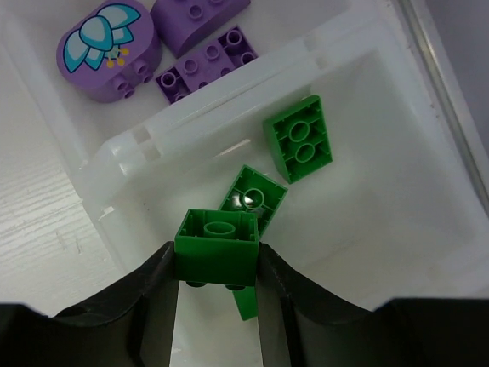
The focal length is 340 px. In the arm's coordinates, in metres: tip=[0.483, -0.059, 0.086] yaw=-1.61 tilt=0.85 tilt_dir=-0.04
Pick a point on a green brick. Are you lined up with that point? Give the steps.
Green brick: pixel (215, 240)
Spot straight below the gripper: (215, 249)
Gap right in the image ≈ 0.000 m
Gap up in the image ≈ 0.007 m
Image right, in the arm's axes = (cos(yaw), sin(yaw)) = (cos(-1.61), sin(-1.61)) = (-0.039, -0.999)
Image up, in the arm's axes = (-sin(yaw), cos(yaw)) = (0.999, -0.039)
Move = gap right × image right + gap up × image up = 0.000 × (-0.039, -0.999) + 0.007 × (0.999, -0.039) = (0.007, 0.000) m
Goal = tip + move = (0.483, -0.059) + (0.007, 0.000) = (0.490, -0.059) m
Length of the move = √(0.007² + 0.000²) = 0.007 m
Lined up (within 0.02 m)? 0.007 < 0.02, so yes
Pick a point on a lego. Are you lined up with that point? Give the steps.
Lego: pixel (297, 135)
Spot straight below the gripper: (215, 249)
Gap right in the image ≈ 0.048 m
Gap up in the image ≈ 0.061 m
Image right, in the arm's axes = (cos(yaw), sin(yaw)) = (cos(-1.61), sin(-1.61)) = (-0.039, -0.999)
Image up, in the arm's axes = (-sin(yaw), cos(yaw)) = (0.999, -0.039)
Move = gap right × image right + gap up × image up = 0.048 × (-0.039, -0.999) + 0.061 × (0.999, -0.039) = (0.059, -0.050) m
Goal = tip + move = (0.483, -0.059) + (0.059, -0.050) = (0.542, -0.109) m
Length of the move = √(0.059² + (-0.050)²) = 0.077 m
Lined up (within 0.02 m)? 0.077 ≥ 0.02, so no
